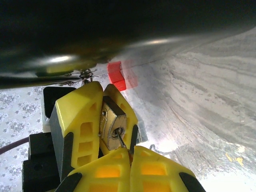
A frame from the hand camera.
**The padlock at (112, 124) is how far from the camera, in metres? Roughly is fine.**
Depth: 0.10 metres.

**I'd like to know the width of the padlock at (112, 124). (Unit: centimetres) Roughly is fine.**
Approximately 2 centimetres.

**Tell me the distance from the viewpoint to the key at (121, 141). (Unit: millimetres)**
The depth is 105 millimetres.

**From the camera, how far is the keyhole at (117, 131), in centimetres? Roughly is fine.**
10 centimetres, roughly.

